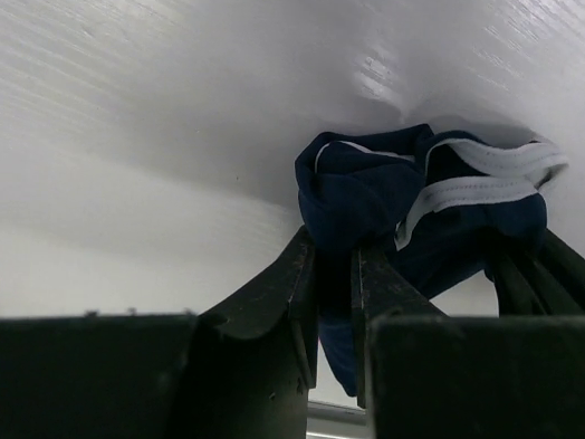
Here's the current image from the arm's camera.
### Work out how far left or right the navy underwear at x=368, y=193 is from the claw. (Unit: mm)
10 millimetres to the right

